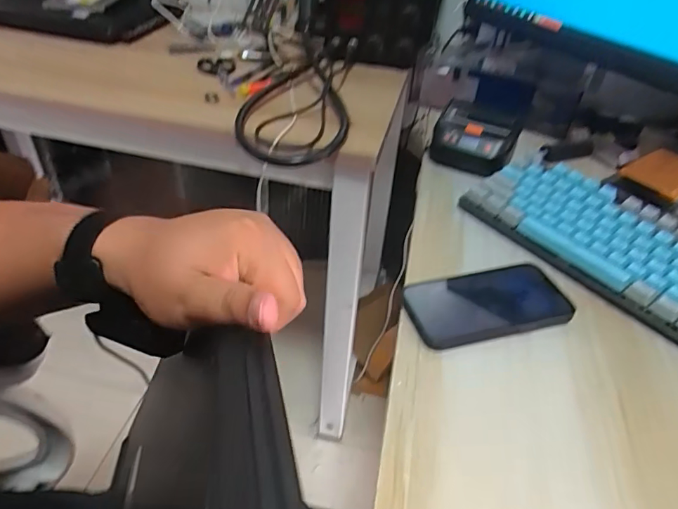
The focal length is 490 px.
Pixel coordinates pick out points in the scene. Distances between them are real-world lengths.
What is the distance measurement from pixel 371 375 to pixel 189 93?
0.724 m

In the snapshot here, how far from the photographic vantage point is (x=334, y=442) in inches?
42.86

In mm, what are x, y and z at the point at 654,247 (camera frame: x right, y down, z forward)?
(302, -6, 473)

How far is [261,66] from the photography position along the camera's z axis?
838mm

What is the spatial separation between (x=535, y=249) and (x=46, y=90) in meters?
0.701

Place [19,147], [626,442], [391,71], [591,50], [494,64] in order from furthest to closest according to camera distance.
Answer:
1. [19,147]
2. [391,71]
3. [494,64]
4. [591,50]
5. [626,442]

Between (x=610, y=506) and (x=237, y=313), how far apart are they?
27.9 cm

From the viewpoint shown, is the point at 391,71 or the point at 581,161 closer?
the point at 581,161

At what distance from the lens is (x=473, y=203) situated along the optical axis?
55.3 centimetres

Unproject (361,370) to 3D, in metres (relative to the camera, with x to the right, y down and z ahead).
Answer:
(0.052, 0.269, 1.149)

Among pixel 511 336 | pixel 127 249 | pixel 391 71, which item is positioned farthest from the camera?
pixel 391 71

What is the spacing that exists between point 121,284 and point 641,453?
14.74 inches

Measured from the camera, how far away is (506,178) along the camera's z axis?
0.557m

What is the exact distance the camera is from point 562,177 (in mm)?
552

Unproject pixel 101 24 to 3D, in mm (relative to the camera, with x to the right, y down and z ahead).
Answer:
(-432, -417, 898)

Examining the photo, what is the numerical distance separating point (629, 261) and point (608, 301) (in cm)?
4.4

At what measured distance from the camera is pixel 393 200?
54.07 inches

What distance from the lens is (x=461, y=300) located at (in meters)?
0.442

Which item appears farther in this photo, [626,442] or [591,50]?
[591,50]

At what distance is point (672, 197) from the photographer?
0.544 m

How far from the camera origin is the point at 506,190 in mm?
545

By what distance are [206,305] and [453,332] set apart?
0.238 metres

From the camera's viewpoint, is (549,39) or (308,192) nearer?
(549,39)
